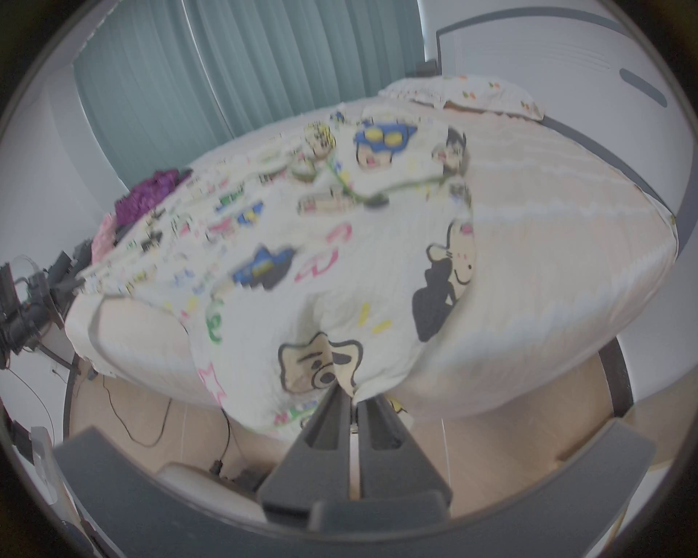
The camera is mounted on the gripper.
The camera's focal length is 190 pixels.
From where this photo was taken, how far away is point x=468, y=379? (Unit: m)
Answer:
It's 0.083 m away.
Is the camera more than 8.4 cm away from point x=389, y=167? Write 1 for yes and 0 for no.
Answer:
1
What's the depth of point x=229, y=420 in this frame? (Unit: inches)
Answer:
Its depth is about 16.4 in.
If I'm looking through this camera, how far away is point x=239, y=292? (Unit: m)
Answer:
The camera is 0.102 m from point x=239, y=292.
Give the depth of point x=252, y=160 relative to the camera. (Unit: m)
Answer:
Estimated at 0.287 m.
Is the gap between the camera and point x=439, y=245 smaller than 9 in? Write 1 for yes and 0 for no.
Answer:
1
